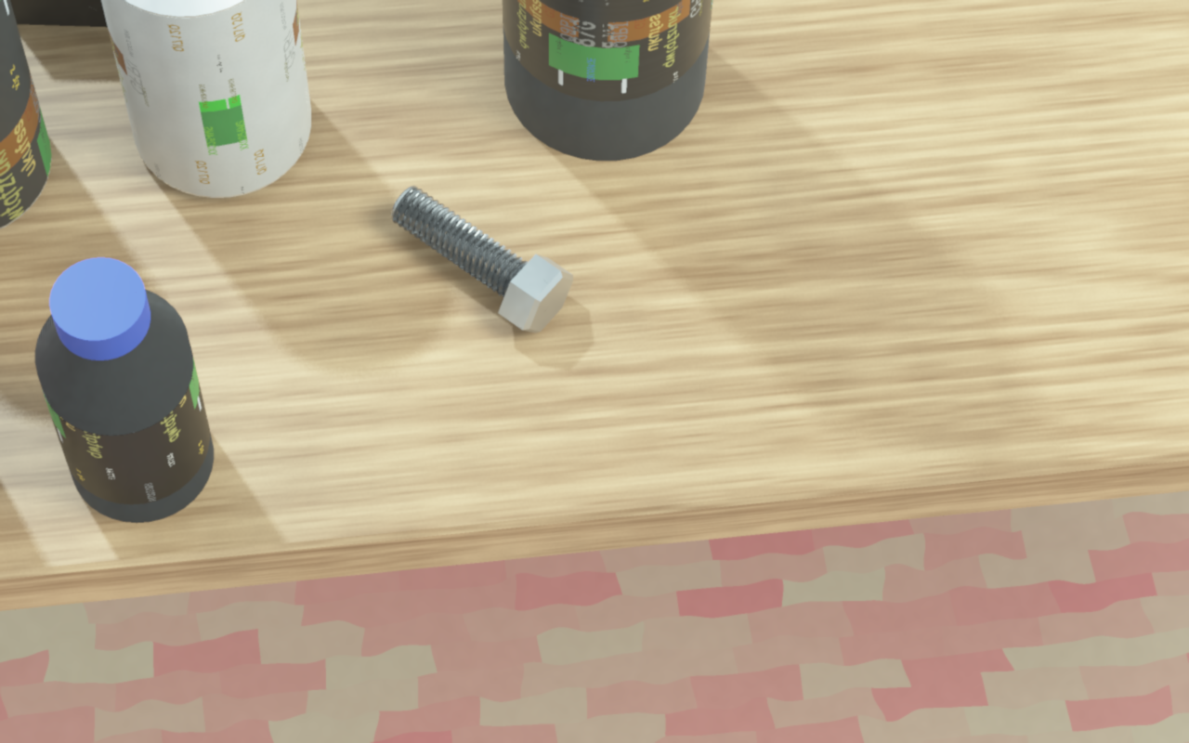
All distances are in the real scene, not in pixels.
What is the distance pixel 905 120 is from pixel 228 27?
0.872ft

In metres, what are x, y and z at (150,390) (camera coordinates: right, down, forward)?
(-0.142, 0.006, 0.913)

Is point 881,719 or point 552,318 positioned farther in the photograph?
point 881,719

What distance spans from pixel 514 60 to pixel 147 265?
0.15 m

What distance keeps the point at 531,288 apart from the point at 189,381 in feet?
0.44

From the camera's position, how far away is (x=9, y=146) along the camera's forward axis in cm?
99.9

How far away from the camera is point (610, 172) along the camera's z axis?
105.2 cm

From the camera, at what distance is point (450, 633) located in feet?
5.97

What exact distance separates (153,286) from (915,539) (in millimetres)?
920

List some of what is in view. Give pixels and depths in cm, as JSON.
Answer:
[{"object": "bottle", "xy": [124, 394], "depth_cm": 90.9}]

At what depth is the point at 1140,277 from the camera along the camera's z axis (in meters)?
1.03

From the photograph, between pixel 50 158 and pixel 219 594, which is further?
pixel 219 594

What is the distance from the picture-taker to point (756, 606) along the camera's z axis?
6.014 feet

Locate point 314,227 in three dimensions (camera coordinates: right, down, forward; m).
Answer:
(-0.102, -0.053, 1.039)

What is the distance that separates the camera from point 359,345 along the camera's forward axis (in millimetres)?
1016

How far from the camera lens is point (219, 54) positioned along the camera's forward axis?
0.96 m

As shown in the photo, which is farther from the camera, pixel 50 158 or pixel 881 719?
pixel 881 719

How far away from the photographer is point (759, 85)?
1.07m
